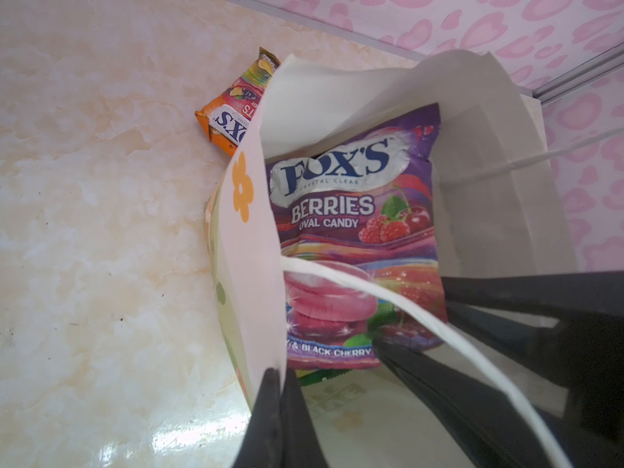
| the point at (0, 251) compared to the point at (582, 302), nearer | point at (582, 302) |
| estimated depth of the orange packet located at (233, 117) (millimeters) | 311 |
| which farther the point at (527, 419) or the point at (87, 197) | point at (87, 197) |
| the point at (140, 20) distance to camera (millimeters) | 300 |
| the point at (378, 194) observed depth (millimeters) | 145 |
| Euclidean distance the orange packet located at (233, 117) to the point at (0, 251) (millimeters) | 271 |
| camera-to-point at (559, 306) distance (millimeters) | 106 |
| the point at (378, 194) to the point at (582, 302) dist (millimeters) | 84 |
